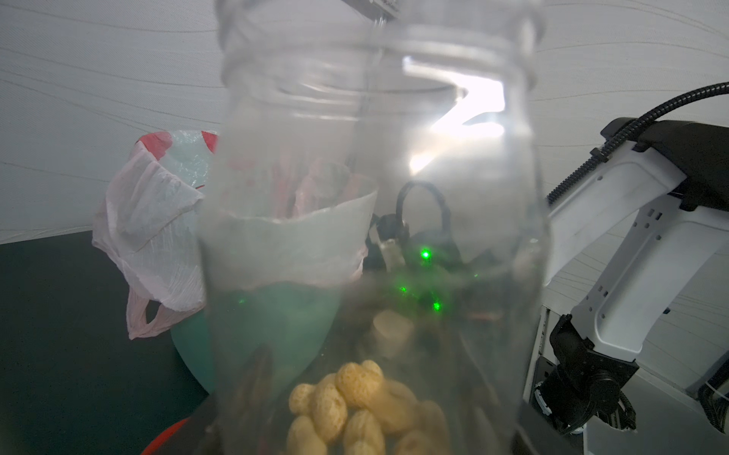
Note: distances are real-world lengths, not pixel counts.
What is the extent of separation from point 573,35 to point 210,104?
793 mm

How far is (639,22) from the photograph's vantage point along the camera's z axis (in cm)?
48.6

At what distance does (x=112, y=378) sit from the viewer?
294 millimetres

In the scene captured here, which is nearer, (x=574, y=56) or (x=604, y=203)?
(x=604, y=203)

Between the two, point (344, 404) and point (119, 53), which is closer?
point (344, 404)

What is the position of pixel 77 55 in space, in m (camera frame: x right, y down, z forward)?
(-0.423, -0.230, 0.381)

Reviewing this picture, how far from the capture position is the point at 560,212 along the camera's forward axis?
297mm

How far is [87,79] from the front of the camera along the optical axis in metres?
0.400

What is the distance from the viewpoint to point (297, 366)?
0.898 ft

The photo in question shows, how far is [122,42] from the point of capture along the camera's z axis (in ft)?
1.344

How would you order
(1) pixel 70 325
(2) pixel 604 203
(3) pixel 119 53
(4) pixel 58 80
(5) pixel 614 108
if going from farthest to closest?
(5) pixel 614 108, (3) pixel 119 53, (4) pixel 58 80, (1) pixel 70 325, (2) pixel 604 203

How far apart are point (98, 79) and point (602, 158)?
0.715 m

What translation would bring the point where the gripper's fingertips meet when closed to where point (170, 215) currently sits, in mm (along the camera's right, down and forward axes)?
(-138, -53, 91)

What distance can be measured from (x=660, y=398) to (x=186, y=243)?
835 mm

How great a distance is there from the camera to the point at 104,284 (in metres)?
0.392

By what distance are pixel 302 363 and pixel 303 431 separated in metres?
0.240

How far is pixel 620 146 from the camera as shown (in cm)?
27.4

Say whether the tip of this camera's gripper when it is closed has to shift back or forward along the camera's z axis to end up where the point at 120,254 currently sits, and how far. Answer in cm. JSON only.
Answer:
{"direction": "forward", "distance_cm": 10.6}

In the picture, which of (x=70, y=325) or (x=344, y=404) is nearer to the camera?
(x=344, y=404)

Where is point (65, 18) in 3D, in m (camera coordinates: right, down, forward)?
(-0.414, -0.266, 0.357)

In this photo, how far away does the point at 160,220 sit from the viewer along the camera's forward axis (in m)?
0.188

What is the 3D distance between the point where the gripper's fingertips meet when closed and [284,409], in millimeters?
136

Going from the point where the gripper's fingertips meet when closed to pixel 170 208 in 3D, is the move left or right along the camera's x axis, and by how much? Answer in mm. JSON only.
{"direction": "left", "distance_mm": 138}

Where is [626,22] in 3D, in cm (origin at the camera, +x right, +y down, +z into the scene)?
(51.9, -36.0, 49.5)

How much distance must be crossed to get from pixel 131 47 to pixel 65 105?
0.130 meters

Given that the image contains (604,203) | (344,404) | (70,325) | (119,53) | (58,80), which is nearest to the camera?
(344,404)

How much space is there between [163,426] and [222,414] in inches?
12.55
